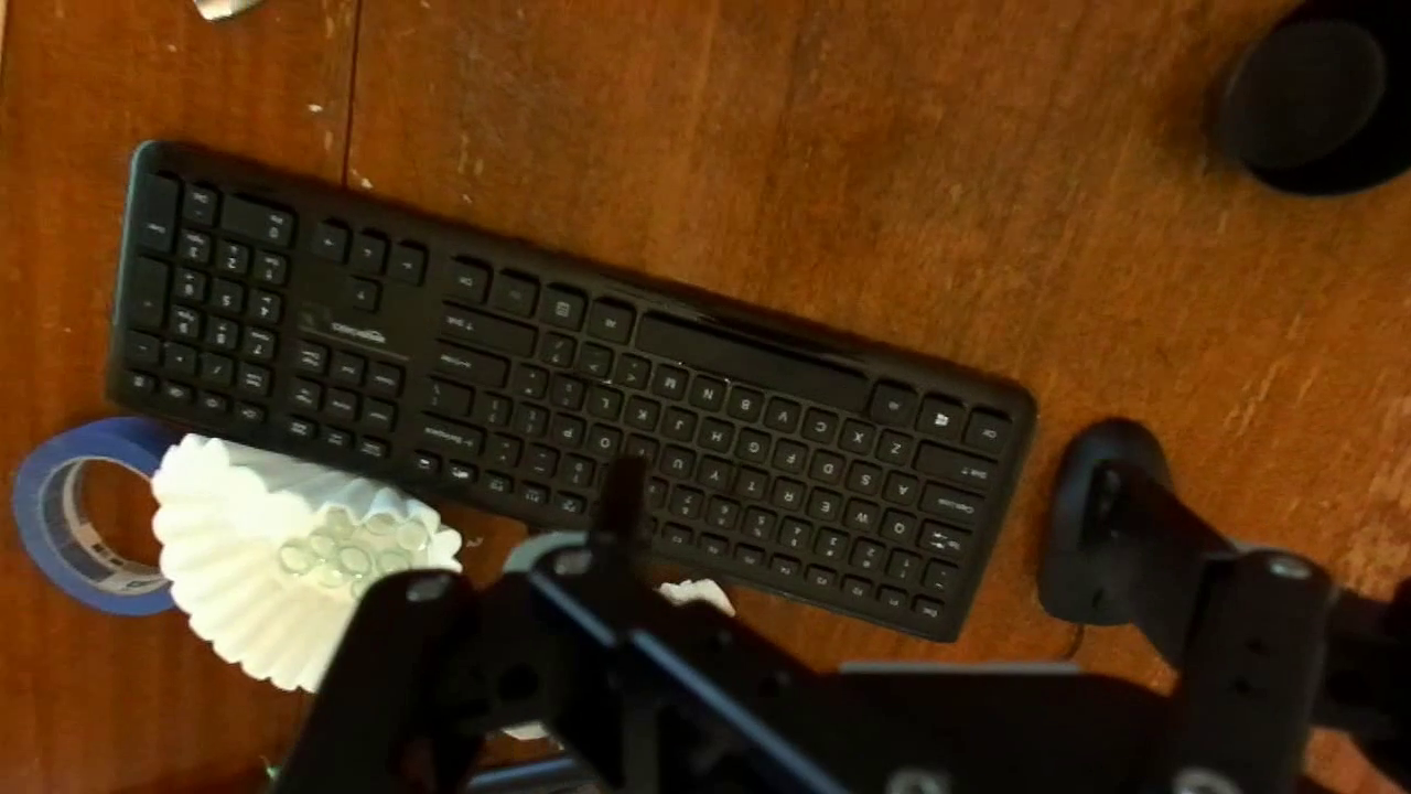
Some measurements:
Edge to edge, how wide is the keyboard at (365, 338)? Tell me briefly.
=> 0.135 meters, roughly.
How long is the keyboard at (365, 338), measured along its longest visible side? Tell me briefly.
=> 0.450 meters.
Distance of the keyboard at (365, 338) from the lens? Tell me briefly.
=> 0.396 meters from the camera.
